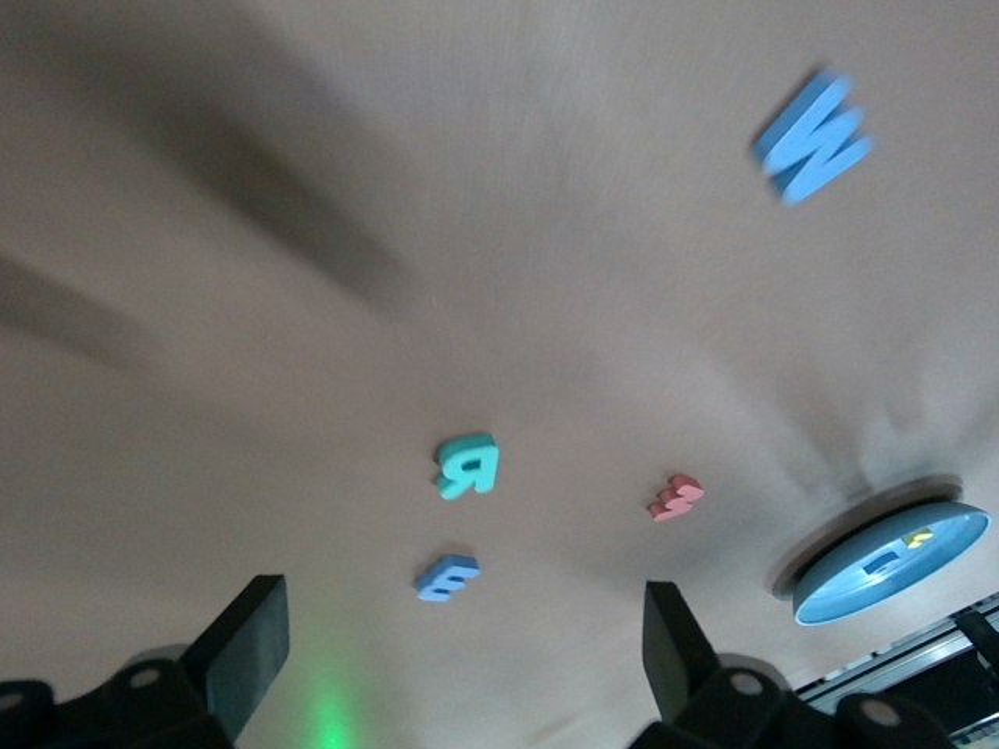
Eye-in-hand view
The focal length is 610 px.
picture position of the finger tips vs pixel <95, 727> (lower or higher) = higher
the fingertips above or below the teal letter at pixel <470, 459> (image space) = below
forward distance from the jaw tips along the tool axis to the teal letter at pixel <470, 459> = 0.11 meters
